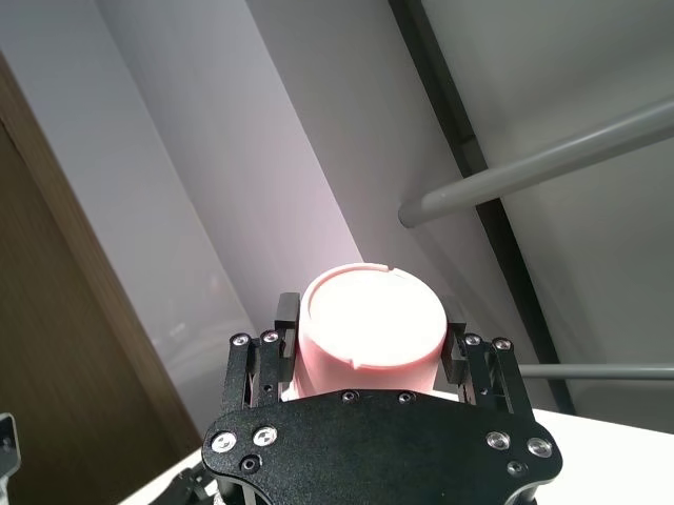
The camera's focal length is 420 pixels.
est. distance the point at column 550, row 418 to the cup at column 372, row 316:
14.6 inches
estimated depth of the cup at column 372, row 316:
6.0 inches
depth to the point at column 422, row 471:
3.9 inches
the point at column 550, row 418 distance from viewpoint:
16.7 inches
